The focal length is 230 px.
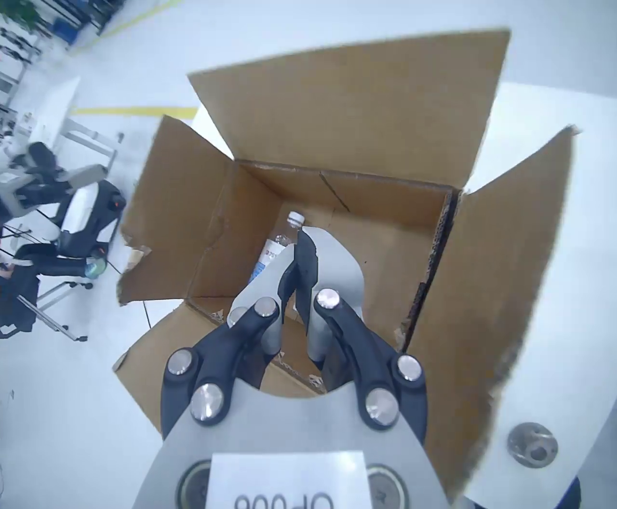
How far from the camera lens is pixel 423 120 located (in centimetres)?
17.6

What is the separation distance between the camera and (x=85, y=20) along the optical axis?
10.764 ft

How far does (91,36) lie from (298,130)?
5.531 m

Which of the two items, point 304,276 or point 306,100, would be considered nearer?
point 304,276

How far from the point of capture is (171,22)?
224.3cm

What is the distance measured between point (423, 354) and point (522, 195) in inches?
5.21

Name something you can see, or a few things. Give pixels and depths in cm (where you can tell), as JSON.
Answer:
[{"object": "box", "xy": [347, 110], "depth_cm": 20.3}, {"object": "water bottle", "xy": [281, 237]}]

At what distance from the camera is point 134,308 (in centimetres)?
167.2

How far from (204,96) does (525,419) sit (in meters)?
0.579

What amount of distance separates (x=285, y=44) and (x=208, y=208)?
172.1 centimetres

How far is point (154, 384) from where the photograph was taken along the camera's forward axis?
0.849 ft

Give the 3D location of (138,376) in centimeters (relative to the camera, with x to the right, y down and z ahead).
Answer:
(-18.7, 15.2, 26.9)

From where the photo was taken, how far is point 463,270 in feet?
0.528

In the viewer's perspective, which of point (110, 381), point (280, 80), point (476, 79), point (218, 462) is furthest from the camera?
point (110, 381)

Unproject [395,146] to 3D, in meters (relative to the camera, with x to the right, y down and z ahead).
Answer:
(0.093, -0.094, 0.208)

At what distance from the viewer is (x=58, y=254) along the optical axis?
170.3 centimetres

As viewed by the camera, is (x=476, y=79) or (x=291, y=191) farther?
(x=291, y=191)

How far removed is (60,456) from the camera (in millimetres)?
1821
